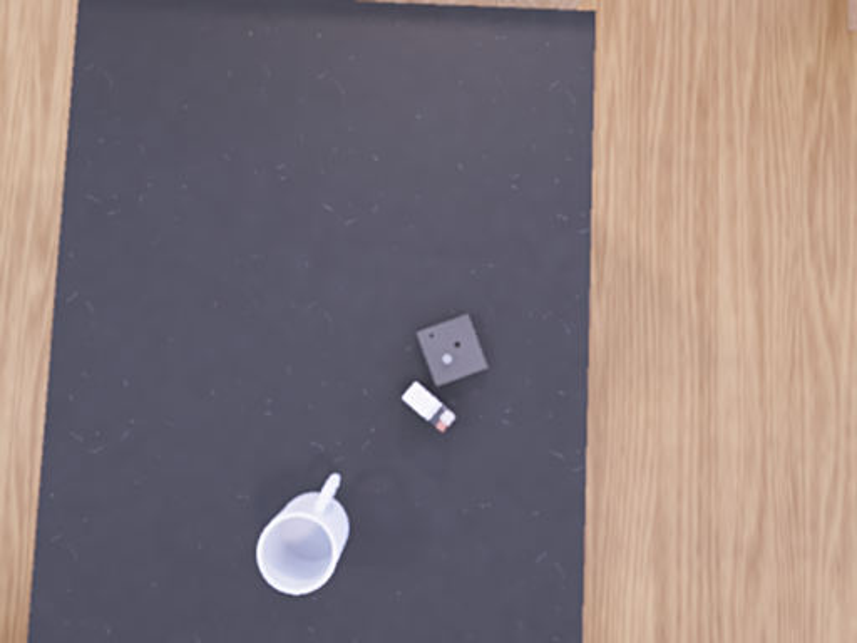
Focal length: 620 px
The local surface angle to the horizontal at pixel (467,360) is 0°.
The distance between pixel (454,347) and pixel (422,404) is 7.7 cm.
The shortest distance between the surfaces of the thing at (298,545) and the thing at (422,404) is 11.0 cm.
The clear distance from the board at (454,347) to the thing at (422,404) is 1.1 cm.
